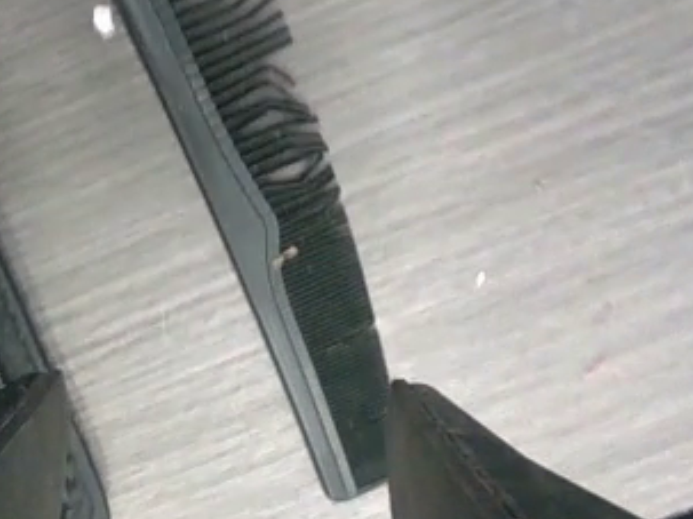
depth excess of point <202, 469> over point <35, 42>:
2.7 inches
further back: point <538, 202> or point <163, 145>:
Point <538, 202>
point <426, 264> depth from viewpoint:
8.3 inches
